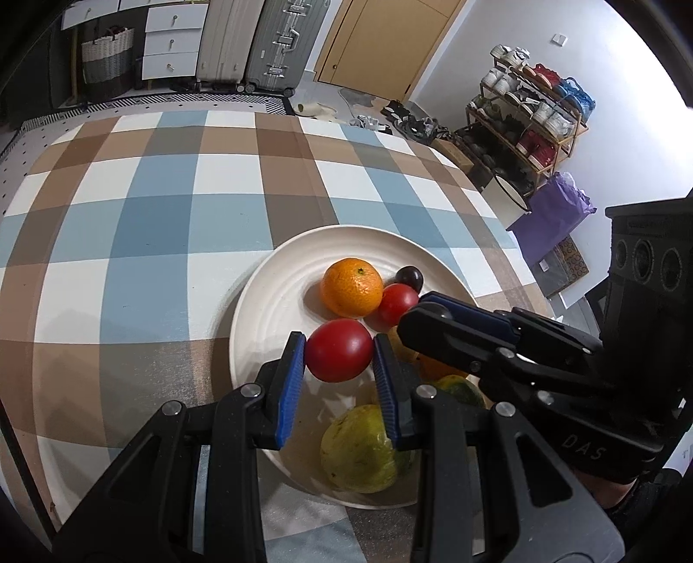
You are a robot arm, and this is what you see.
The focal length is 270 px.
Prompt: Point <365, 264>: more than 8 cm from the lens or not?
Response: Yes.

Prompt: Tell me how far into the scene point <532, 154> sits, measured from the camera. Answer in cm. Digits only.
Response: 102.4

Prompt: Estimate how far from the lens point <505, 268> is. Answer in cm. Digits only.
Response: 31.8

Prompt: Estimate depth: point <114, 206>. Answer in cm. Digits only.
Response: 16.1

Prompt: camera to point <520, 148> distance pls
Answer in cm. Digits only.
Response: 107.4

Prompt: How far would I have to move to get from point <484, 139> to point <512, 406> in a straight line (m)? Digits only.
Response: 1.778

